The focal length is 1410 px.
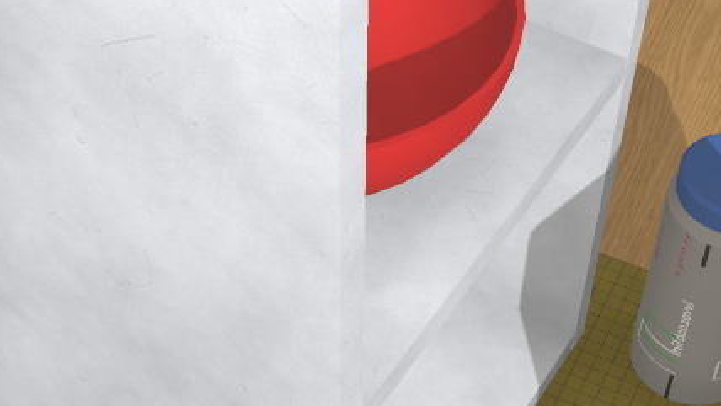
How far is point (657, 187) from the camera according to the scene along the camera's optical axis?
82.3cm

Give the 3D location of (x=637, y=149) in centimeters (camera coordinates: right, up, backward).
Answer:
(16.7, 3.3, -84.6)

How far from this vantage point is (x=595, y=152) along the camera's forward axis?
2.096 feet

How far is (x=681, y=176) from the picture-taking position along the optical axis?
63.0 cm

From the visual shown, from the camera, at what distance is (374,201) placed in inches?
21.06

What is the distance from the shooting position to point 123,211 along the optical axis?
0.442 metres

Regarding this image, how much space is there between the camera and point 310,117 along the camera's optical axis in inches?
14.26

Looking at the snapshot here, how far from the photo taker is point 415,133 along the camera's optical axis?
472mm

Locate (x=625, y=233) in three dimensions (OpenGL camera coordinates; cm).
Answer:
(15.1, -1.7, -79.8)

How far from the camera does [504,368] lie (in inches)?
28.09

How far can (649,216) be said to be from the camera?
80.7cm
